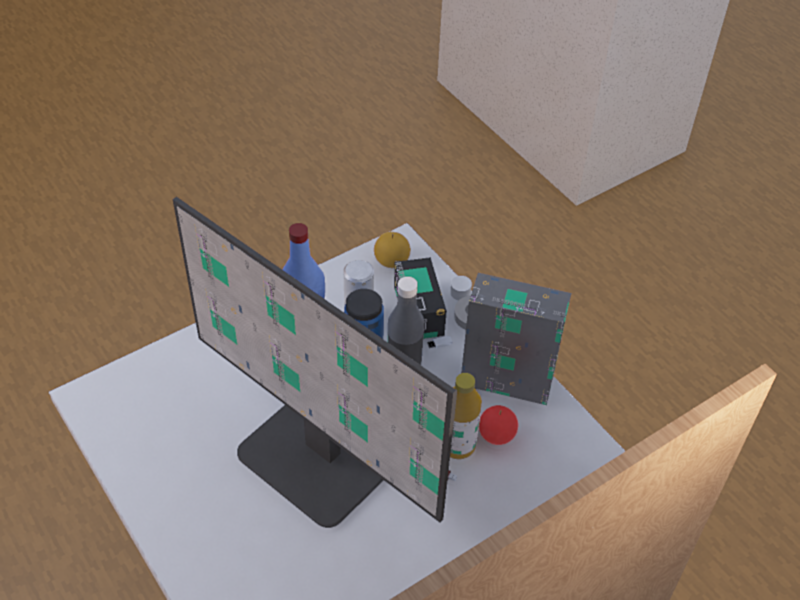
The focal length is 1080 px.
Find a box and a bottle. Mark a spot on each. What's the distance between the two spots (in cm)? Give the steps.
Box: pixel (514, 337), depth ~ 173.5 cm
Bottle: pixel (407, 322), depth ~ 174.6 cm
Offset in the image plane ~ 17.3 cm
Depth offset = 174.6 - 173.5 = 1.1 cm
Distance = sqrt(offset in the image plane**2 + depth offset**2) = sqrt(17.3**2 + 1.1**2) = 17.3 cm
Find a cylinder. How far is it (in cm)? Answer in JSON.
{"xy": [460, 287], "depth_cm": 198.0}
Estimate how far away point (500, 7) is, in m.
3.354
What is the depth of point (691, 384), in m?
3.009
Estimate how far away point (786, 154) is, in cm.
365.3
